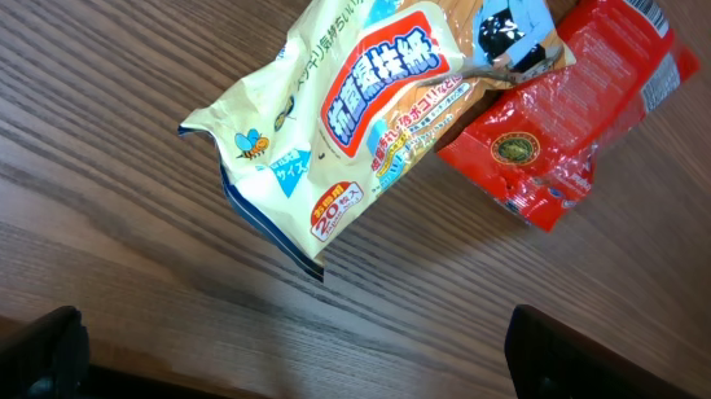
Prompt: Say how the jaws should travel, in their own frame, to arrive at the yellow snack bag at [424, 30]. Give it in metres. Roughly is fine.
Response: 0.06 metres to the right, 0.05 metres up and 0.15 metres forward, relative to the hand.

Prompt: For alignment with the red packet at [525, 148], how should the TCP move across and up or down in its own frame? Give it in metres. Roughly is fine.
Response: To center the red packet at [525, 148] on the tool axis, the gripper moves 0.15 metres to the right and 0.03 metres down.

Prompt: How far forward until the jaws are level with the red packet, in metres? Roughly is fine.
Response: It's 0.18 metres.

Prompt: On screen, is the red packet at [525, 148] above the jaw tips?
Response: Yes.

